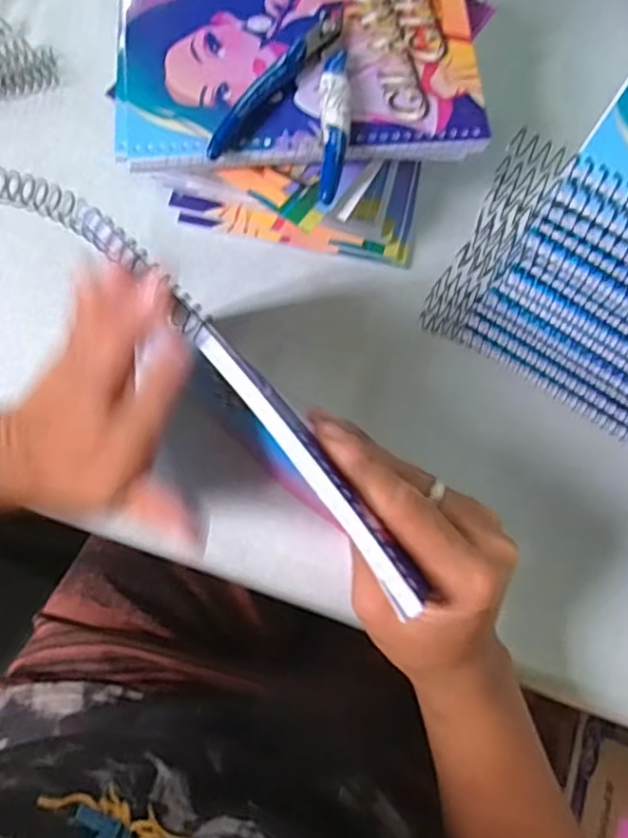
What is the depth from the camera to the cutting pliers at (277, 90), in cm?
35.5
